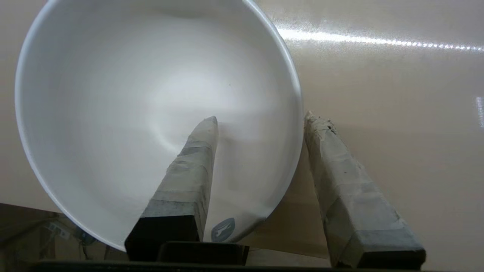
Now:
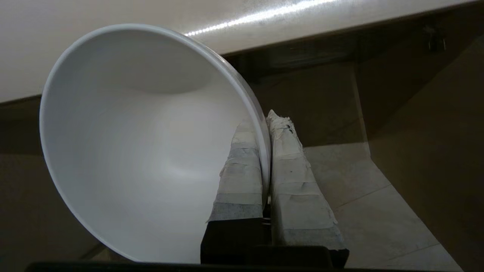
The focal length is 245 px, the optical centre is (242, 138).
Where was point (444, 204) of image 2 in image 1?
out of view
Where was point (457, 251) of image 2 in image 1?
out of view
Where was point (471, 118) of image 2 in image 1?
out of view
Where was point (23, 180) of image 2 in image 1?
out of view
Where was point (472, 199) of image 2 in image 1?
out of view
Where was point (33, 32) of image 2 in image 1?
out of view
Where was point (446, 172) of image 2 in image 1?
out of view
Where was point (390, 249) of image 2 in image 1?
out of view
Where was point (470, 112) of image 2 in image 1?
out of view
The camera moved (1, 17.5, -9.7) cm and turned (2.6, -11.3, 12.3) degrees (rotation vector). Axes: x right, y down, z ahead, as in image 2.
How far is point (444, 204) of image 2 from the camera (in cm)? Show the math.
Match in image 1: out of view, so can't triangulate
Depth by eye ≈ 43.3 cm
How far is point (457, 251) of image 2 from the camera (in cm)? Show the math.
Match in image 1: out of view, so can't triangulate
Depth by eye ≈ 42.0 cm
